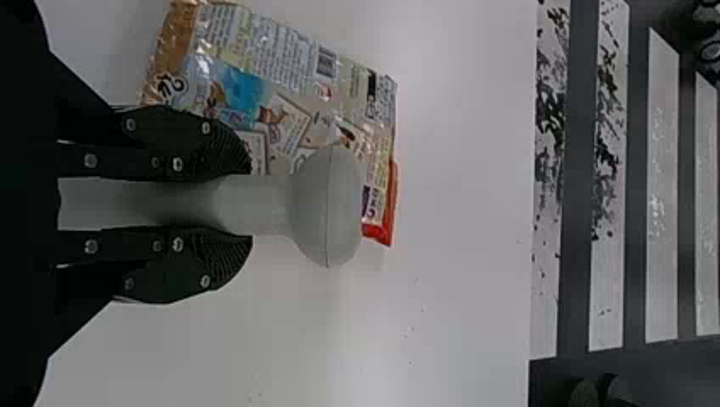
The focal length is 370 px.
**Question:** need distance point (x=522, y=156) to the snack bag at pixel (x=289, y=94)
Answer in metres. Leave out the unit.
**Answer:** 0.367

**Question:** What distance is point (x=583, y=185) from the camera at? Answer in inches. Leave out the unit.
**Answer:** 81.3

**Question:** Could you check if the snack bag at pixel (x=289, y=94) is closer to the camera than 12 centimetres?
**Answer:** No

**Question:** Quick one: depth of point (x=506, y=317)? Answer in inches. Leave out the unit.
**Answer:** 19.1

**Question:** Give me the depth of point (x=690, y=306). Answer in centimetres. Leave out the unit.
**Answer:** 286.8

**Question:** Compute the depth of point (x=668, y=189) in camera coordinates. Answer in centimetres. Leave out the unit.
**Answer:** 273.2

